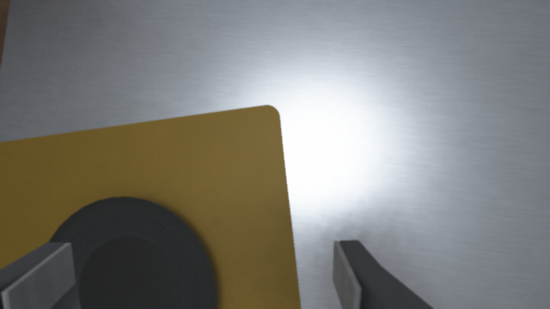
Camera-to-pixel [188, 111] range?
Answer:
410 mm
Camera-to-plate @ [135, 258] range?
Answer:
405 mm
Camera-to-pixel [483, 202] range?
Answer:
352 mm
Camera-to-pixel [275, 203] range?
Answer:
385 mm
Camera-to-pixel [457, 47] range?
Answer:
364 mm
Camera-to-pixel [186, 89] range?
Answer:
412 mm
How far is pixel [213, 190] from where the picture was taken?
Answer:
398 mm
